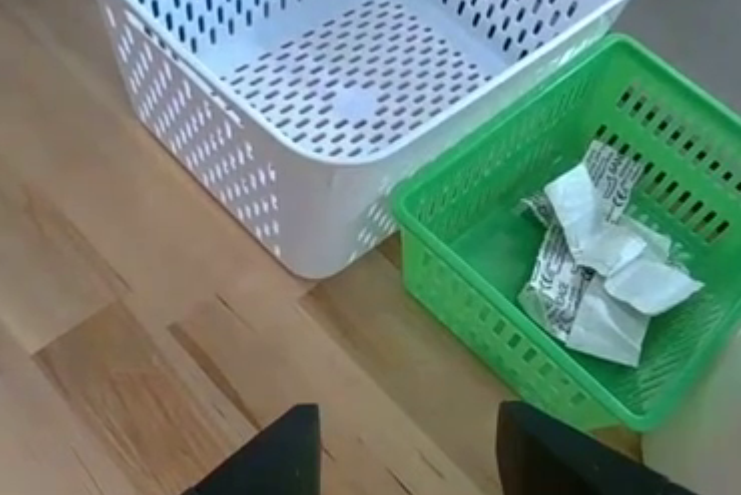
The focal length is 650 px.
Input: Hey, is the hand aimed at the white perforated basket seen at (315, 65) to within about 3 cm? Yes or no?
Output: No.
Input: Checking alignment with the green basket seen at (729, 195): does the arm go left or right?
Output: Right.
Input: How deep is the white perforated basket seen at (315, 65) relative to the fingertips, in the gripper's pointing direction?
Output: 24.9 cm.
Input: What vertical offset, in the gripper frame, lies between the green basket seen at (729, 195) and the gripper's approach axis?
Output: 0.5 cm up.
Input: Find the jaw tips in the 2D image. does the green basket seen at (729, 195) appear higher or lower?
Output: Higher.
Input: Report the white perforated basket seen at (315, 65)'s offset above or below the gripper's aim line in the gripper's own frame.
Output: 5.9 cm up.
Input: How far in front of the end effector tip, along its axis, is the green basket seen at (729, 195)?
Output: 18.9 cm.
